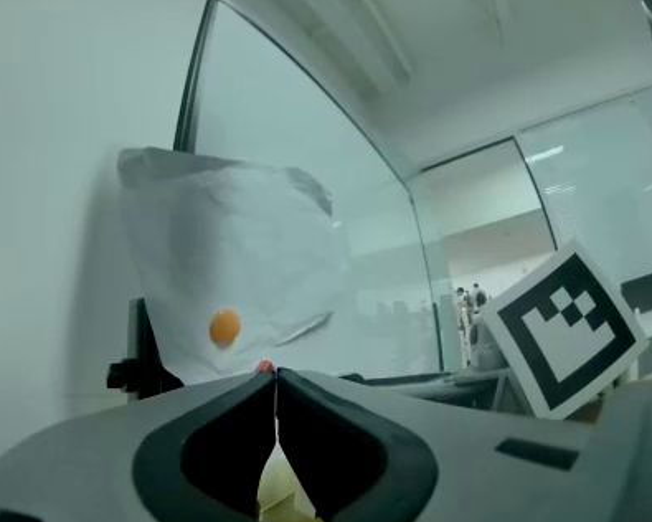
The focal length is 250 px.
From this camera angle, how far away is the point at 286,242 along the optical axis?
0.306 meters

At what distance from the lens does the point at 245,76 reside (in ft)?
1.068

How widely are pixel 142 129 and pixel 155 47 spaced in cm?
38.7

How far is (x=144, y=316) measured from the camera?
0.484 ft

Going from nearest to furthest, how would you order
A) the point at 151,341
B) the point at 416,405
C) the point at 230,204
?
the point at 416,405
the point at 151,341
the point at 230,204

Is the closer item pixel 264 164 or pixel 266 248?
pixel 266 248

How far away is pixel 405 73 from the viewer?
2.358m

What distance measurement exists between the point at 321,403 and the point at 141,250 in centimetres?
16.3

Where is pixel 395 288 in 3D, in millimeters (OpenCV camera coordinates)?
(195, 76, 713)

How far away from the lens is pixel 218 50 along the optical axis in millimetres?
286

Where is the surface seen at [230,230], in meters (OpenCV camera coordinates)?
(-0.095, -0.031, 0.235)

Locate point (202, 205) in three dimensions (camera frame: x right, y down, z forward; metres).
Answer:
(-0.114, -0.052, 0.209)

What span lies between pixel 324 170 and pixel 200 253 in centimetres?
34.3

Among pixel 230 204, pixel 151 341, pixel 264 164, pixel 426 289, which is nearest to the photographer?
pixel 151 341

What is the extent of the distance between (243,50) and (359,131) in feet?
1.733

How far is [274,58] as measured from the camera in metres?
0.430

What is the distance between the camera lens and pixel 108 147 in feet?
1.247

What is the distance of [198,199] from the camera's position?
206mm

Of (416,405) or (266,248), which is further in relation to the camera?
(266,248)

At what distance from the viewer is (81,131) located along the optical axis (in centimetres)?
32.6

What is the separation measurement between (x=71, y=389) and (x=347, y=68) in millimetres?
3124

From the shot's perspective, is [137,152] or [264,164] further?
[264,164]

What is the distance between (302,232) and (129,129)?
519 millimetres
